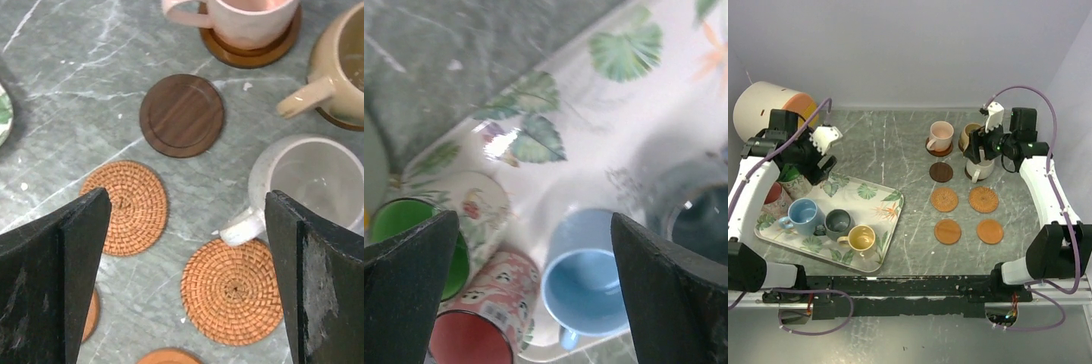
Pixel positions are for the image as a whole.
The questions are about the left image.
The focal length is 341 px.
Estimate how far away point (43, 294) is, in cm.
8.8
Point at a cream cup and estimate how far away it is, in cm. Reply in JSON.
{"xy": [310, 183], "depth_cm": 34.1}
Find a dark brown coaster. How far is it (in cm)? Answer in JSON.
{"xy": [182, 115], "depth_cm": 35.9}
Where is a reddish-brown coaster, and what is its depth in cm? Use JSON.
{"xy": [254, 54], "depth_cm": 35.1}
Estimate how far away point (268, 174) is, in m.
0.259
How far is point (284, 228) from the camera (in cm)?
11.7
